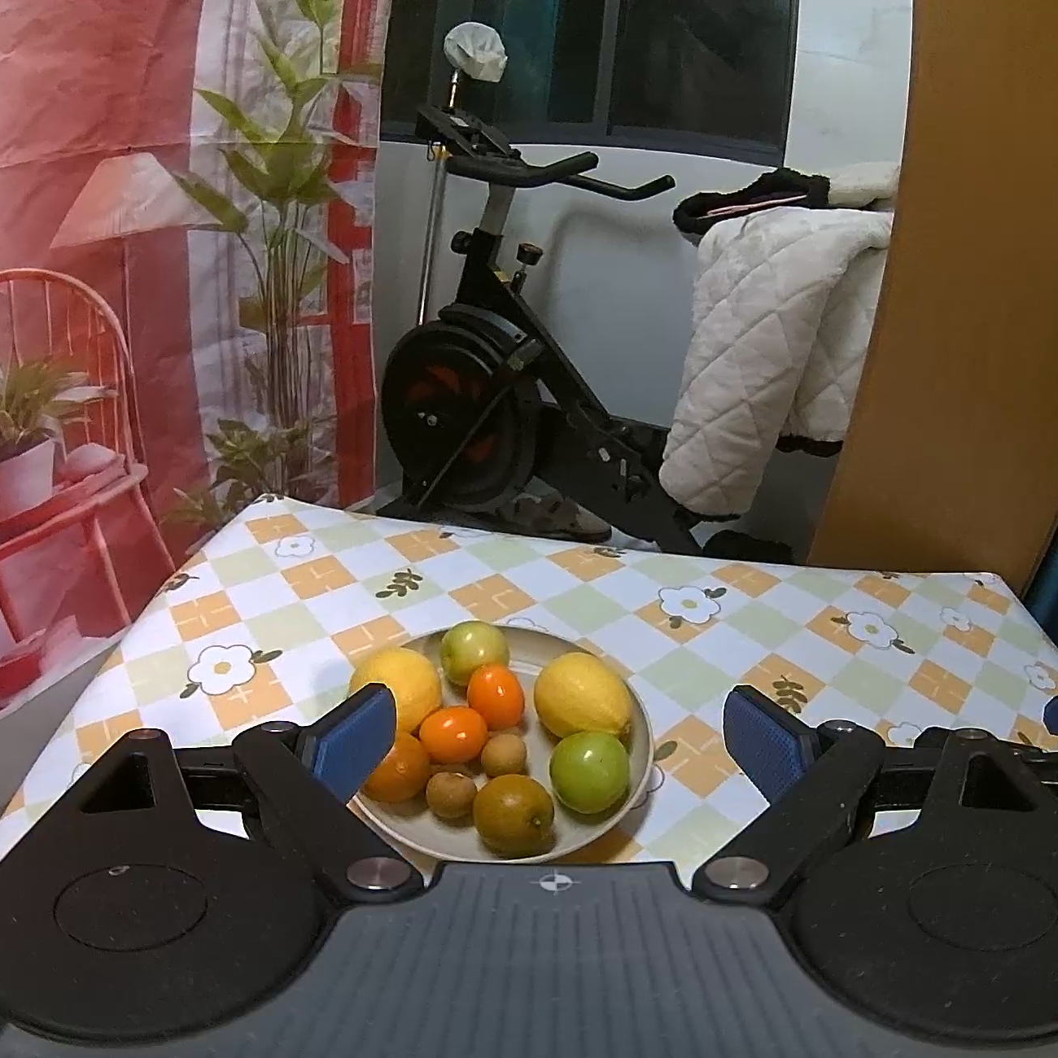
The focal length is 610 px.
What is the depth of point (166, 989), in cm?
3.4
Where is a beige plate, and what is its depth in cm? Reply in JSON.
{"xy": [641, 721], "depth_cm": 37.2}
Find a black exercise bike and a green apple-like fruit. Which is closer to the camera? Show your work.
Black exercise bike: at (506, 392), depth ≈ 125.9 cm
Green apple-like fruit: at (591, 771), depth ≈ 31.6 cm
Comparison: 31.6 < 125.9
Closer to the camera: green apple-like fruit
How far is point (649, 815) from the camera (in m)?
0.339
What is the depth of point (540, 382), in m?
1.290
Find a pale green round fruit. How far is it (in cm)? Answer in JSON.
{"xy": [475, 642], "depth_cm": 39.4}
